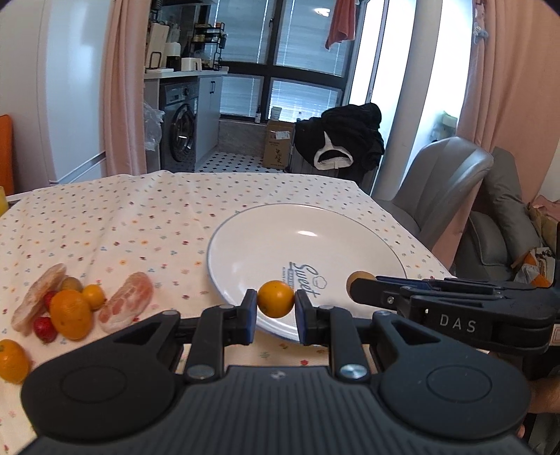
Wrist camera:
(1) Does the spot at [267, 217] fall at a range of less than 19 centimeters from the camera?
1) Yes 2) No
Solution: 2
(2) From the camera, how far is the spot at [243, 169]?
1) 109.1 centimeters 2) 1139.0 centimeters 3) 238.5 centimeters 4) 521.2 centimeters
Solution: 3
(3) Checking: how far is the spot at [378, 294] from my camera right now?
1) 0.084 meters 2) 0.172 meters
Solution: 2
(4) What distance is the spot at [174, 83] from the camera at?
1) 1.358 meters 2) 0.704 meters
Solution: 1
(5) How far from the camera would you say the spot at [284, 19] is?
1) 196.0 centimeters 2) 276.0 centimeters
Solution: 1
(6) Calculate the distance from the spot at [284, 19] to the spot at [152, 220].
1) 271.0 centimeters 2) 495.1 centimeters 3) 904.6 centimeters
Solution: 1
